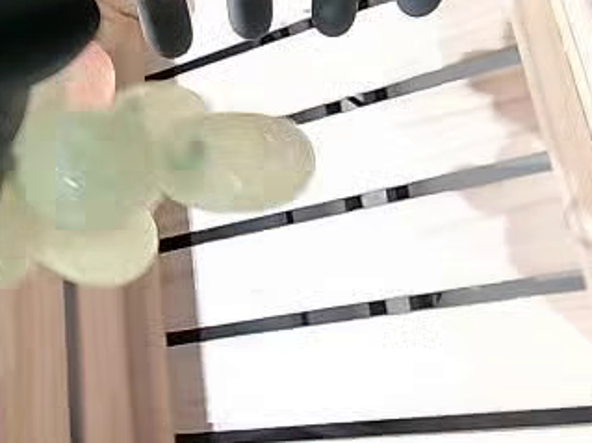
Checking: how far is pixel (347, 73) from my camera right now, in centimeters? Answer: Somewhere near 43.5 centimeters.
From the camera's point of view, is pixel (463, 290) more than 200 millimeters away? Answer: Yes
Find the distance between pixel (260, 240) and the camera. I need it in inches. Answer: Estimated at 17.9 inches.
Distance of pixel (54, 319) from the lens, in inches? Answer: Estimated at 15.6 inches.
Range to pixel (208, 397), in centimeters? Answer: Pixel (208, 397) sits about 46.1 centimeters away.
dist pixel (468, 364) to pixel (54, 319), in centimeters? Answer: Roughly 26.9 centimeters in a straight line.
